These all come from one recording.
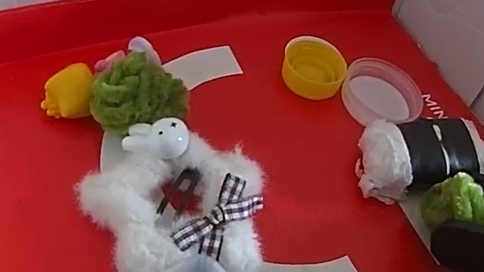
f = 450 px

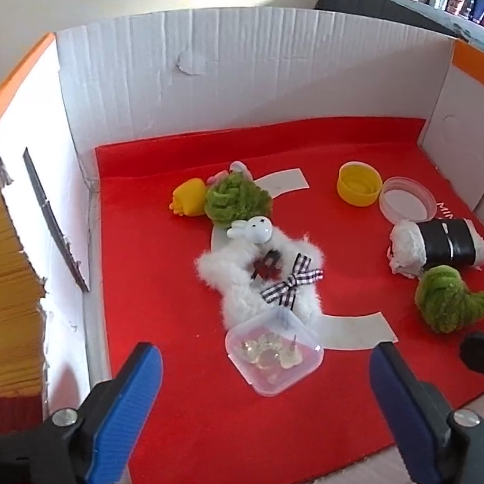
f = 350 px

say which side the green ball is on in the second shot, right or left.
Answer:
right
